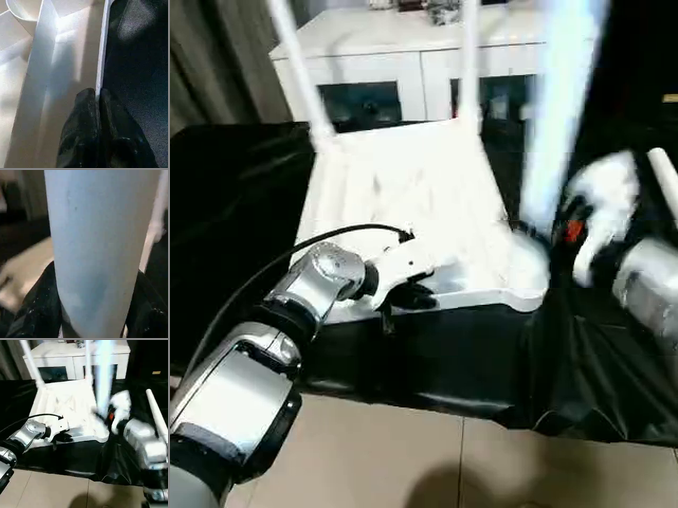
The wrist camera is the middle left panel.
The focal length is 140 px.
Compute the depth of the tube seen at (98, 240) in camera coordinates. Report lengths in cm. 4.8 cm from the camera.
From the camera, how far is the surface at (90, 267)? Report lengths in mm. Maybe 53 mm.
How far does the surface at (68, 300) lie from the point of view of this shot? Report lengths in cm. 6.3 cm.
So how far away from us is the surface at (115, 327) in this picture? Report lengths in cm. Depth: 7.1 cm.
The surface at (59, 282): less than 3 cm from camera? No
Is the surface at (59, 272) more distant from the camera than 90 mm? No
